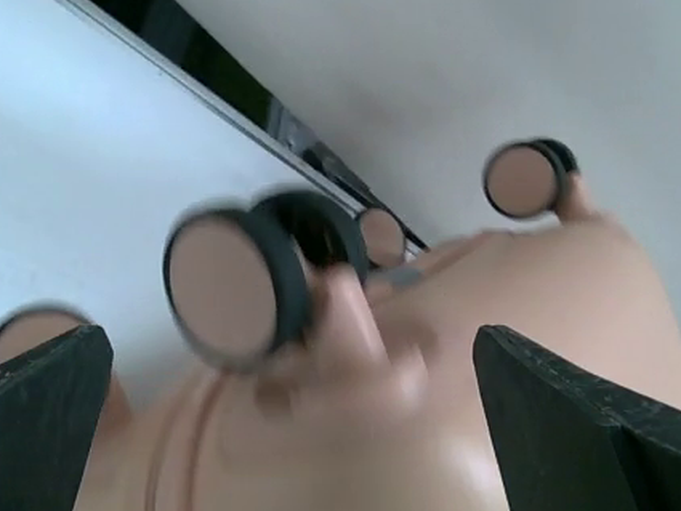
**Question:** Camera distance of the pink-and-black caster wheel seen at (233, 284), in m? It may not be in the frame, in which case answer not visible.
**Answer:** 0.170

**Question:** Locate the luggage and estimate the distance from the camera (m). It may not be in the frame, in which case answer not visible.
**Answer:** (438, 484), 0.190 metres

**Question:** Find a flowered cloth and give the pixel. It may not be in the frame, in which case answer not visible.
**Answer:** not visible

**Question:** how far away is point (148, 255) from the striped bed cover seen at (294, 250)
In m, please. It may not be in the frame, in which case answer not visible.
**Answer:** not visible

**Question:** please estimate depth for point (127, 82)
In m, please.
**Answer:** 0.419

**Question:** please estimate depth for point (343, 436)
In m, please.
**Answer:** 0.198

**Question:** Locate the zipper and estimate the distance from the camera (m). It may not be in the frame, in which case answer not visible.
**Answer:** not visible

